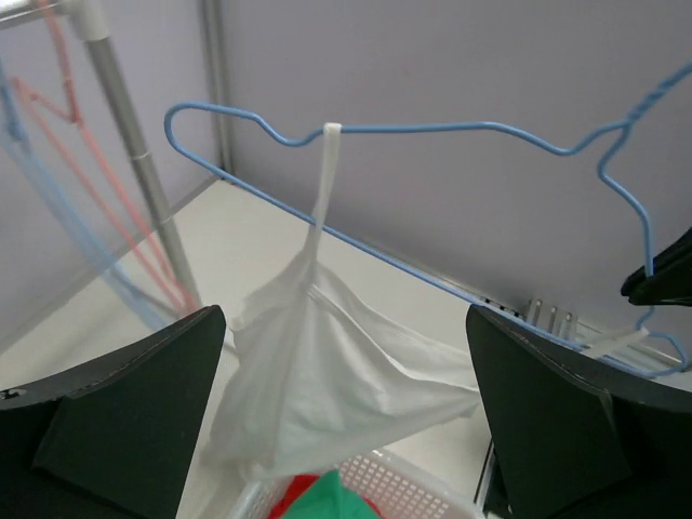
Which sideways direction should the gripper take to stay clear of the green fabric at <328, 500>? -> right
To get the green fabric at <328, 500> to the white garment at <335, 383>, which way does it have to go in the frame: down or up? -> up
